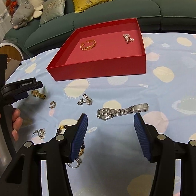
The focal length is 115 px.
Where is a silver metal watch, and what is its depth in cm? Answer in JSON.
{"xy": [121, 111], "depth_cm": 19.2}
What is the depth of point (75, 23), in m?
0.821
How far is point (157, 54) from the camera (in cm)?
26.4
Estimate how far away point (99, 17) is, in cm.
75.9
